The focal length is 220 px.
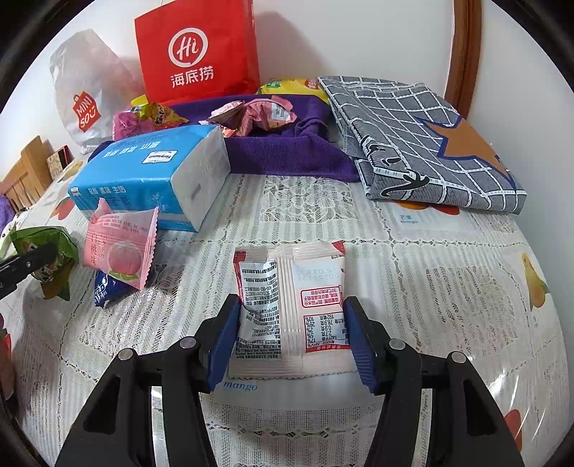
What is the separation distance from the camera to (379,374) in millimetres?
61

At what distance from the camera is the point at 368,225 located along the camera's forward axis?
164 millimetres

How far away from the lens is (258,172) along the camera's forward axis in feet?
0.68

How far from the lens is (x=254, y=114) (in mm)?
235

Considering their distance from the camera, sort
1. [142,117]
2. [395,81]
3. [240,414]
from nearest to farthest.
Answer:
[240,414] → [142,117] → [395,81]

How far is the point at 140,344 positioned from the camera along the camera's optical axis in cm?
10.0

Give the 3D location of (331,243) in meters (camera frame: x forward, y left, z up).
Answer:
(0.132, -0.024, 0.000)

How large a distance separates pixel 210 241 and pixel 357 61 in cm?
49.5

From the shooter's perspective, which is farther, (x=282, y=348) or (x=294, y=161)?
(x=294, y=161)

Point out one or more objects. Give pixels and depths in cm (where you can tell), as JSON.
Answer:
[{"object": "pink packet", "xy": [120, 248], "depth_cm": 10.9}, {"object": "small dark blue packet", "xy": [108, 287], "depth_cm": 11.2}, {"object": "blue tissue pack", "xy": [151, 172], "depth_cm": 12.0}, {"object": "lace-covered table", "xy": [448, 287]}, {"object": "red paper bag", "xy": [197, 54]}, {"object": "white sachet", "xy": [291, 309], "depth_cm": 10.6}]

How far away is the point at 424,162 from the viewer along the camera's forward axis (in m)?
0.18

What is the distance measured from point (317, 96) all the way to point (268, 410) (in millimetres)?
429

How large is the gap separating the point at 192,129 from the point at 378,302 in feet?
0.63

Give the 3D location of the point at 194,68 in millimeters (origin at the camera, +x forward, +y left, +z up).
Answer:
(280, 179, 322)

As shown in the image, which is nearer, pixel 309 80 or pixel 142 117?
pixel 142 117

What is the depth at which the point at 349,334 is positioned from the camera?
3.83 inches

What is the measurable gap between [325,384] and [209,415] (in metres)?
0.06

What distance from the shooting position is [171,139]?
0.472 feet
